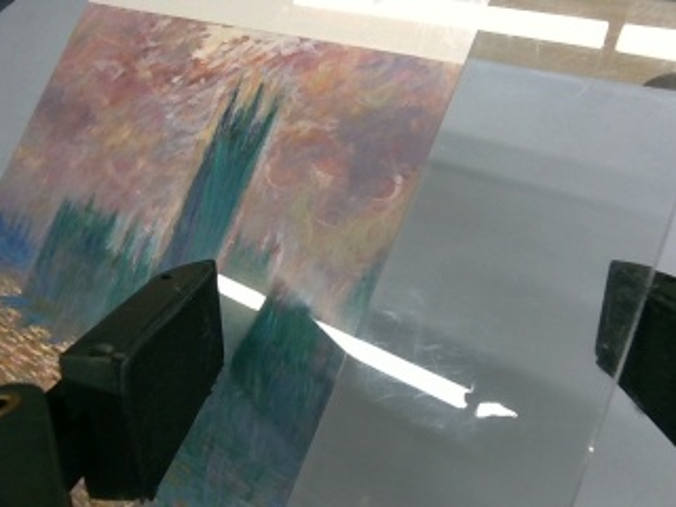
What's the depth to the point at <643, 248>? [meters] -> 0.076
Give the depth of the point at <174, 290> relative to the camera. [meters] -> 0.078
Given 0.08 meters, is the point at <658, 474> nearer the camera than that? -> Nope.
How far is it from the point at <658, 474> over to the point at <243, 396>? [meters] -> 0.151
What depth does the camera see the point at <165, 167> at? [meters] -> 0.122
Is the distance from the camera to the point at <174, 45> smaller than the distance from the camera to the point at <243, 396>? -> Nope.
